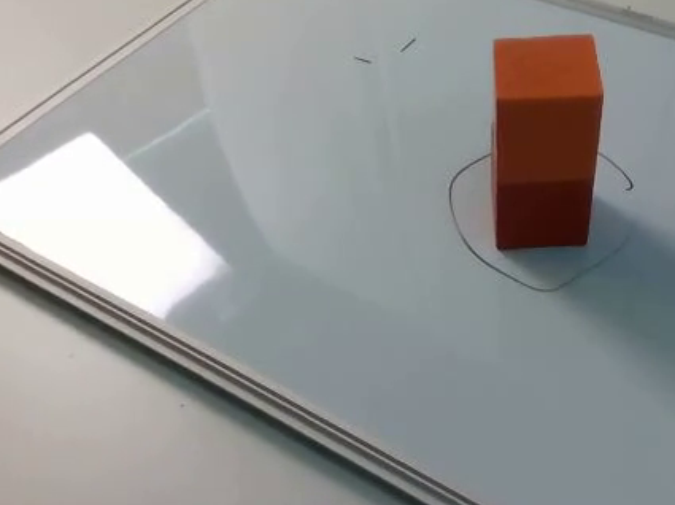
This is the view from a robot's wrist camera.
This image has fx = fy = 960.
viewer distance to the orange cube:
45 cm
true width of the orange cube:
5 cm
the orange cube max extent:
11 cm
